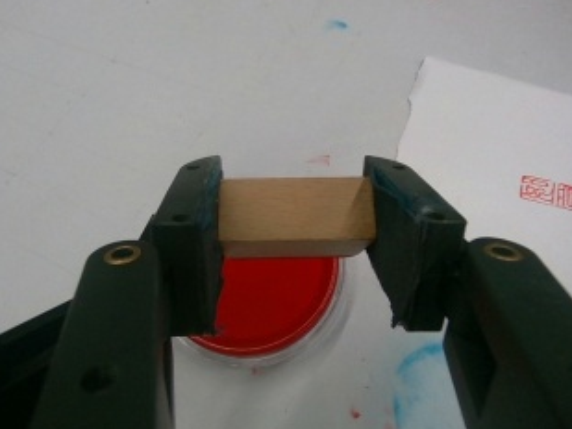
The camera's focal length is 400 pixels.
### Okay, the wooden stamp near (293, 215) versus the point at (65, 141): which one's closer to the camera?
the wooden stamp near (293, 215)

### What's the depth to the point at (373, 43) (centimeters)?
approx. 23.1 centimeters

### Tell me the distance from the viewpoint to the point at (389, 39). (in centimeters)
approx. 23.2 centimeters

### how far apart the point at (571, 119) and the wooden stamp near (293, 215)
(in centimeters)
approx. 18.1 centimeters

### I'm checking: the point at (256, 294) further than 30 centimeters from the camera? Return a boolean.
false

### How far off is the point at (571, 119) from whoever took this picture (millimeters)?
approx. 199 millimeters

